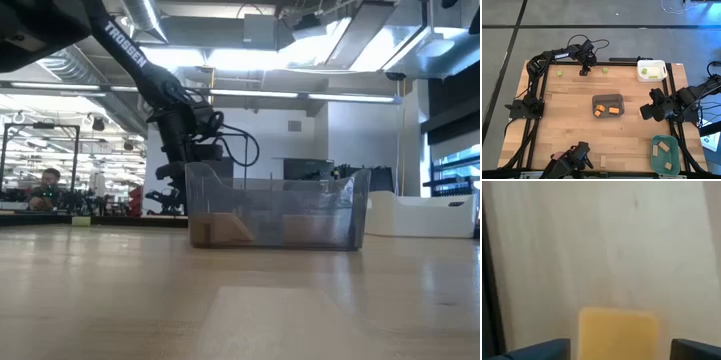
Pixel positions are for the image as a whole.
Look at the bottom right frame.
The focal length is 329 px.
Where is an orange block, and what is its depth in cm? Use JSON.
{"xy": [618, 352], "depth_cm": 12.7}
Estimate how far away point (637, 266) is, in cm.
15.3
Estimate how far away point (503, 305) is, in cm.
16.5
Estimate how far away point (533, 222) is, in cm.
16.3
